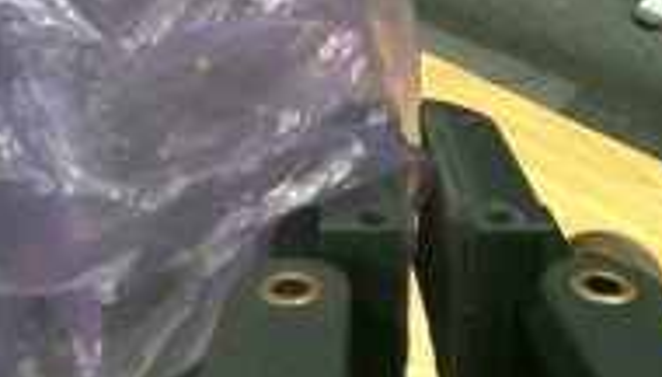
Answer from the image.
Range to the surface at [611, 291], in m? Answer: 0.070
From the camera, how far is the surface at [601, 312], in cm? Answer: 6.6
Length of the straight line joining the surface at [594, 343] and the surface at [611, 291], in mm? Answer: 10
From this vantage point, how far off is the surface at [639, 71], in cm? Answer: 145.6
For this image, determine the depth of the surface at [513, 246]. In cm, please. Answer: 7.6
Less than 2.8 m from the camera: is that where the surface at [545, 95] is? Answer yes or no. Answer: Yes.
